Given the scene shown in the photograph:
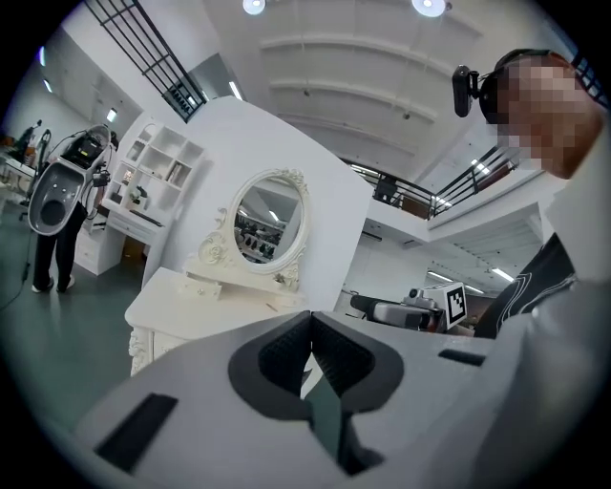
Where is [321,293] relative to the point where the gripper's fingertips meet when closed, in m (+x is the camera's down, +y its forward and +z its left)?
(0.390, 1.089, -0.118)

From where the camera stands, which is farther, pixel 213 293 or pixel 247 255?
pixel 247 255

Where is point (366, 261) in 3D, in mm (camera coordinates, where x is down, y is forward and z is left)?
(509, 3726, -1613)

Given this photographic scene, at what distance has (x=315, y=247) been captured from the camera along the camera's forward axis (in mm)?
1258

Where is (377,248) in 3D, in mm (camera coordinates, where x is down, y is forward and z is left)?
(176, 3767, -1972)

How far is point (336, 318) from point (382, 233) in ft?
12.755

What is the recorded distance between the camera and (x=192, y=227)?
1563 millimetres

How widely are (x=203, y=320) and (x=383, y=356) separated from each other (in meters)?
0.563

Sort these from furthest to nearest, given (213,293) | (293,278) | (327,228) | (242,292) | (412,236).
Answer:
(412,236) → (327,228) → (293,278) → (242,292) → (213,293)

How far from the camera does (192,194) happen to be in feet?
5.356

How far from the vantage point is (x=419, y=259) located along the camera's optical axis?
12.135 feet

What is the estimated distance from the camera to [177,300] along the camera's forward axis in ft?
1.327

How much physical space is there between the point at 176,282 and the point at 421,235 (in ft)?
12.584

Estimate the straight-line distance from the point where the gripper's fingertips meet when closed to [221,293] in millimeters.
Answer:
718

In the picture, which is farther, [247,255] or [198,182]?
[198,182]

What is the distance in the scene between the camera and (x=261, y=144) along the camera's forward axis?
1.667 meters

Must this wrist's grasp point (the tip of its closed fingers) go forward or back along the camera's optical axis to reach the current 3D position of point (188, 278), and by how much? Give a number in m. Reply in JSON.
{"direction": "forward", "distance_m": 0.364}

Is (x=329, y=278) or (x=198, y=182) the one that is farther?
(x=198, y=182)

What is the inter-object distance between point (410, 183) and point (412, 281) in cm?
272.7

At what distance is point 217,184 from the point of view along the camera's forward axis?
1.627 metres

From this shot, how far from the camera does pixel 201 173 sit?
167.5cm

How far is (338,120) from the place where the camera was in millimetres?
4257

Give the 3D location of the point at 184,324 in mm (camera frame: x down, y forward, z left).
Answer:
(251, 327, 373)

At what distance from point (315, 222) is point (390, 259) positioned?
11.082ft

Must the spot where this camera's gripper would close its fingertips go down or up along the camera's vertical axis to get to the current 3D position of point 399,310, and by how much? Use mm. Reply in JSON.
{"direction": "down", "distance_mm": 39}

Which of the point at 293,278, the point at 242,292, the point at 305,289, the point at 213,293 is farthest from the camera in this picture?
the point at 305,289

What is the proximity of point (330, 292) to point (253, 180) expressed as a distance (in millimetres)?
1056
